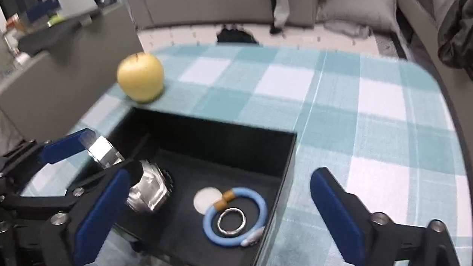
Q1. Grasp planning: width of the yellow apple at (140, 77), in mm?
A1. I'd put it at 74 millimetres.

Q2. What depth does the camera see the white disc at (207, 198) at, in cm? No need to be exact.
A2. I'd say 22 centimetres.

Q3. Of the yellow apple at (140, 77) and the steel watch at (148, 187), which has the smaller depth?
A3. Looks like the steel watch.

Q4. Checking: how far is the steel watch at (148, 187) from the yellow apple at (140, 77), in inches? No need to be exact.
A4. Around 8 inches, point to point.

